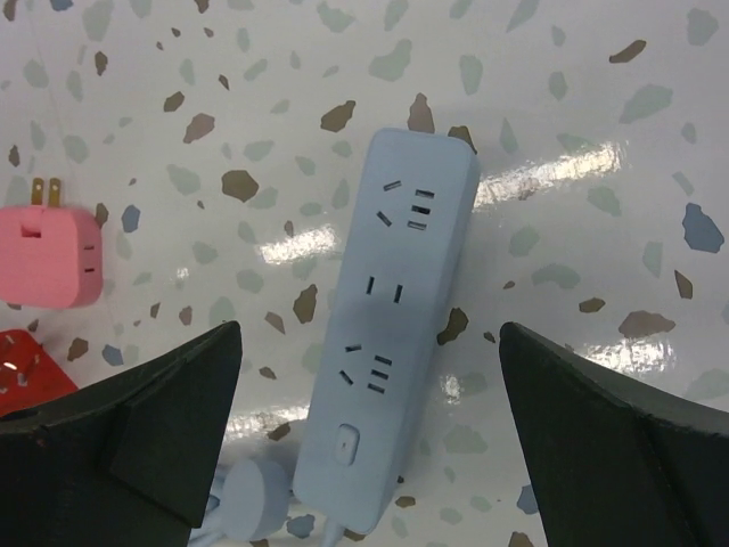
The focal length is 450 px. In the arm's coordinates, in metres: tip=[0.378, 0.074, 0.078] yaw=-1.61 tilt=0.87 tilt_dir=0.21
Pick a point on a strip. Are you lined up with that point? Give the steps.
Strip: at (393, 309)
Where the gripper would land if lowered vertically: (394, 320)
Gap right in the picture ≈ -0.001 m
Gap up in the picture ≈ 0.005 m
Picture right, in the arm's axes = (cos(yaw), sin(yaw)) = (cos(-1.61), sin(-1.61)) = (-0.039, -0.999)
Picture up, in the arm's axes = (-sin(yaw), cos(yaw)) = (0.999, -0.039)
Move = gap right · picture right + gap up · picture up = -0.001 · (-0.039, -0.999) + 0.005 · (0.999, -0.039) = (0.005, 0.001) m
New position = tip + move = (0.378, 0.074) + (0.005, 0.001) = (0.383, 0.075) m
Length of the move = √(0.005² + 0.001²) = 0.005 m
Lined up (within 0.02 m)? 0.005 < 0.02, so yes
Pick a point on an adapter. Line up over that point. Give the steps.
Adapter: at (51, 256)
Where the gripper would land if lowered vertically: (394, 320)
Gap right in the picture ≈ -0.198 m
Gap up in the picture ≈ 0.026 m
Picture right, in the arm's axes = (cos(yaw), sin(yaw)) = (cos(-1.61), sin(-1.61)) = (-0.039, -0.999)
Picture up, in the arm's axes = (-sin(yaw), cos(yaw)) = (0.999, -0.039)
Move = gap right · picture right + gap up · picture up = -0.198 · (-0.039, -0.999) + 0.026 · (0.999, -0.039) = (0.034, 0.197) m
New position = tip + move = (0.378, 0.074) + (0.034, 0.197) = (0.412, 0.271) m
Length of the move = √(0.034² + 0.197²) = 0.200 m
Already lined up (within 0.02 m)? 0.200 ≥ 0.02, so no
